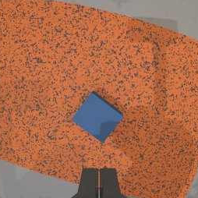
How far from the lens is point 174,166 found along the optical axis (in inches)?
10.80

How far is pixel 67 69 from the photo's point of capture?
0.871ft

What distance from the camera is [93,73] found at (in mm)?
265

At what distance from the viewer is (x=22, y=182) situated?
0.288 m

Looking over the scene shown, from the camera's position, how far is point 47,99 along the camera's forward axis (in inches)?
10.67

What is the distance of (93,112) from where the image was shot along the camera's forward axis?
0.235 meters

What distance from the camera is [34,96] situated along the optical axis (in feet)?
0.890

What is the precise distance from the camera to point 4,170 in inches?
11.32
